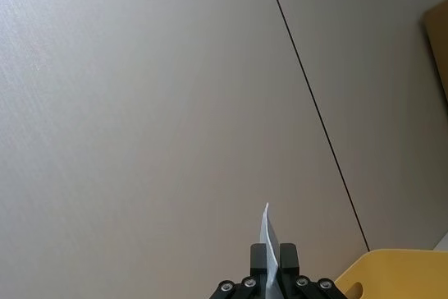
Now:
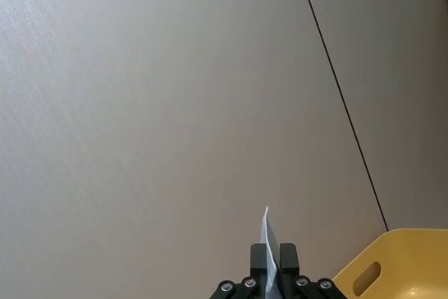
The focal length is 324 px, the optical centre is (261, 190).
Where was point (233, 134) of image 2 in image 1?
[214, 159]
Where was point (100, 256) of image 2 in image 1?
[78, 284]
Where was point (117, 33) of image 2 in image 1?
[100, 62]
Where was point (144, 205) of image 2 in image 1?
[124, 231]
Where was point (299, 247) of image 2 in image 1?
hidden
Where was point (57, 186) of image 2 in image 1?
[34, 214]
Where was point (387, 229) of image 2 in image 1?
[368, 249]
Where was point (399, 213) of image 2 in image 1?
[379, 233]
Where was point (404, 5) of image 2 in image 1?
[381, 33]
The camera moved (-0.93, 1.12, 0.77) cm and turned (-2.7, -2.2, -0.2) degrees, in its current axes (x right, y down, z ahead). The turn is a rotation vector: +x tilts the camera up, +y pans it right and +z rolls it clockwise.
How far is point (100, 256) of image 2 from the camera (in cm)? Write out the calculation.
In image 1: (78, 284)
Lens distortion: small
Without the rotation = (78, 284) rotated by (2.7, 2.2, 0.2) degrees = (96, 265)
Shift in y = 265 − 256 = 9 px, too small to triangulate
Estimated depth ≈ 33.6 cm
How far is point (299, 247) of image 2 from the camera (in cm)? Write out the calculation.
In image 1: hidden, so can't triangulate
Estimated depth ≈ 48.1 cm
